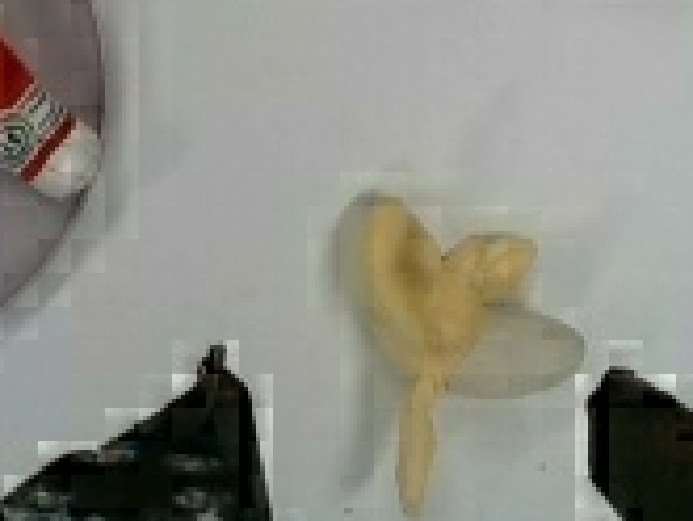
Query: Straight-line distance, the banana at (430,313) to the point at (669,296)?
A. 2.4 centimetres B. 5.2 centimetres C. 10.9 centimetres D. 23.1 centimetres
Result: C
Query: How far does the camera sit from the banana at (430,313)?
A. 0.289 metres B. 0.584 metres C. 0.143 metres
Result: B
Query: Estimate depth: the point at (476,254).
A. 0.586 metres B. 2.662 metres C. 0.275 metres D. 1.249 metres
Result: A
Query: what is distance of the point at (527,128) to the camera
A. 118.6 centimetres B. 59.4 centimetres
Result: B
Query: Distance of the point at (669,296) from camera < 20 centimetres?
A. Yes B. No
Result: B
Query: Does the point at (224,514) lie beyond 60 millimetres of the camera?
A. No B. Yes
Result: B
